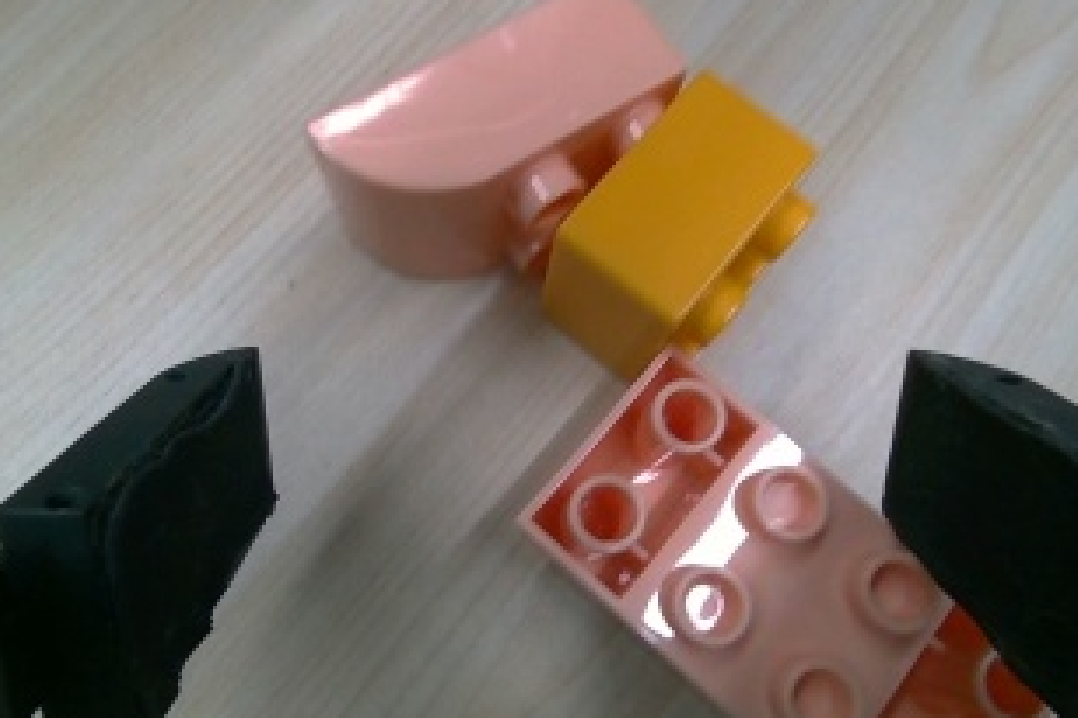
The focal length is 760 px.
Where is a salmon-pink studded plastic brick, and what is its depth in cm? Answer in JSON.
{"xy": [740, 558], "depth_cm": 9.6}
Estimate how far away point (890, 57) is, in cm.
14.0
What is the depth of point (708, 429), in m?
0.10
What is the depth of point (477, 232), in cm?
11.0
